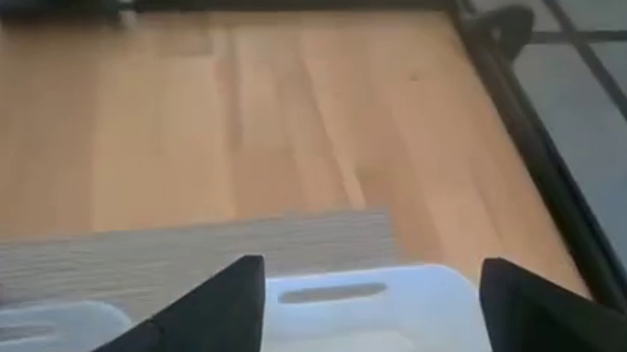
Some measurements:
**What distance separates the white tub @ x=449, y=311 from the camera?
(A) 26.4 centimetres
(B) 90.7 centimetres
(C) 48.9 centimetres**
A

**For the fingers to point straight at the white tub @ x=449, y=311, how much horizontal and vertical travel is needed?
(A) left by 5.4 centimetres; up by 8.6 centimetres
(B) left by 5.4 centimetres; down by 8.6 centimetres
(C) right by 5.4 centimetres; down by 8.6 centimetres
(D) right by 5.4 centimetres; up by 8.6 centimetres**
C

